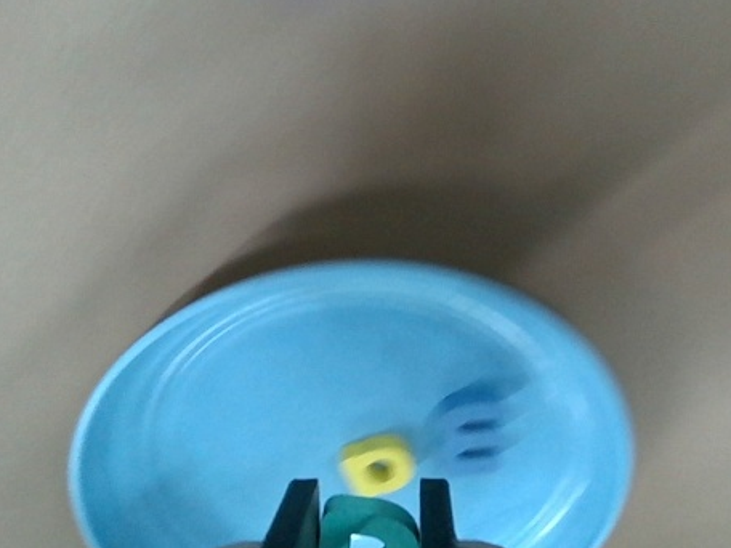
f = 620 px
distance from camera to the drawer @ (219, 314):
not in frame
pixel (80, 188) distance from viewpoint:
19.1 cm
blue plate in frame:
true
